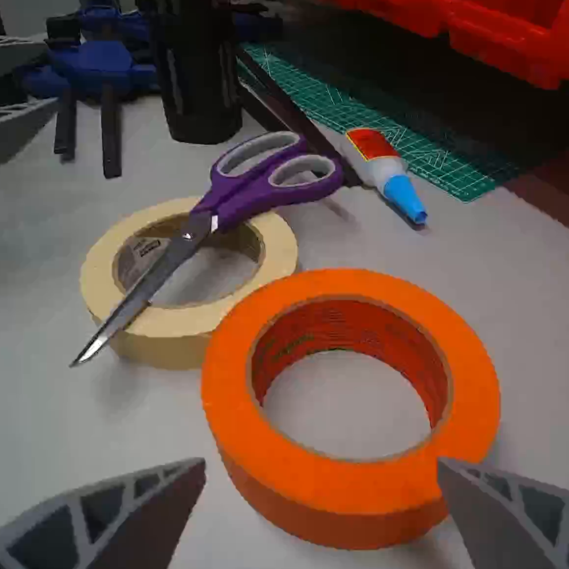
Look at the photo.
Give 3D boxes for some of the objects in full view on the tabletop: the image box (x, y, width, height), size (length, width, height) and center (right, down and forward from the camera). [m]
orange tape roll: [201, 269, 299, 280], [0.111, 0.109, 0.038], [0.024, 0.048, 0.189] m

